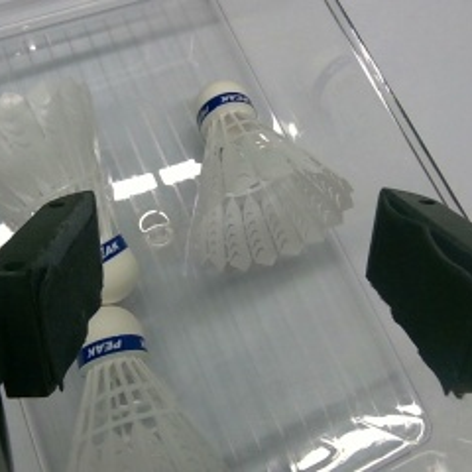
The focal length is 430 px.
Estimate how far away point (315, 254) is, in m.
0.198
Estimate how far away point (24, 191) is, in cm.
14.5
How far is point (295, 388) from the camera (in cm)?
18.1
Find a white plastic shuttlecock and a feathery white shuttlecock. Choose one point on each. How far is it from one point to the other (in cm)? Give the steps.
White plastic shuttlecock: at (274, 197), depth ≈ 17.3 cm
Feathery white shuttlecock: at (20, 158), depth ≈ 14.0 cm
Difference in the image plane ≈ 8.9 cm
Depth difference = 17.3 - 14.0 = 3.3 cm
Total distance = √(difference in the image plane² + depth difference²) = √(8.9² + 3.3²) = 9.5 cm
